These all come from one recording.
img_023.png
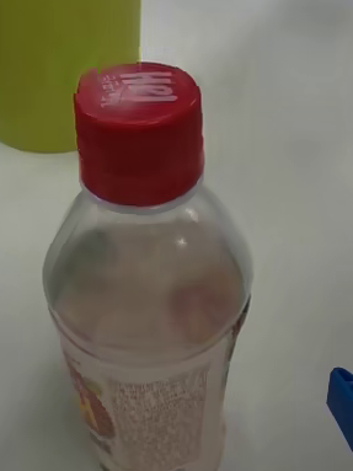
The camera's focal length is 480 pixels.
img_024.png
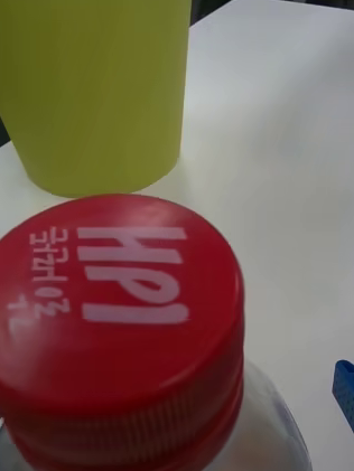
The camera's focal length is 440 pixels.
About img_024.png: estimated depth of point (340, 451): 0.234 metres
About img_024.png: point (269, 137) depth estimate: 0.464 metres
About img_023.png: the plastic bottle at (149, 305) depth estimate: 0.133 metres
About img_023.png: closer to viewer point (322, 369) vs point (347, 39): point (322, 369)
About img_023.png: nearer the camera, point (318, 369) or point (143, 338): point (143, 338)
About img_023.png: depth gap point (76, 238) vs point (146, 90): 0.024 metres
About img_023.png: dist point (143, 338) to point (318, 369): 0.193 metres
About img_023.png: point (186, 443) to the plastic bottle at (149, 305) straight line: 0.087 metres
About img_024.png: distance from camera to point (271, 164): 0.430 metres
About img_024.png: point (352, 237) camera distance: 0.354 metres
